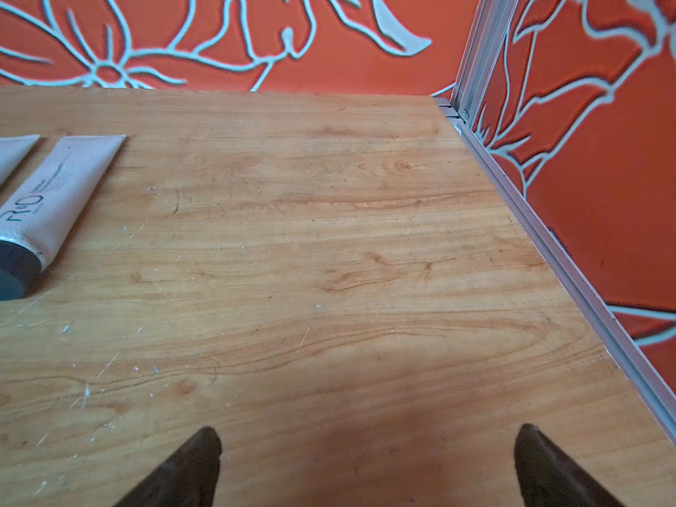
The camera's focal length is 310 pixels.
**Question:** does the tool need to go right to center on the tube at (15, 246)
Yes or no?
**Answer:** no

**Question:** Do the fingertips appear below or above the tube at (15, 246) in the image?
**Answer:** below

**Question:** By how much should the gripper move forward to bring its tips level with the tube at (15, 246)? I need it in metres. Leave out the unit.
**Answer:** 0.102

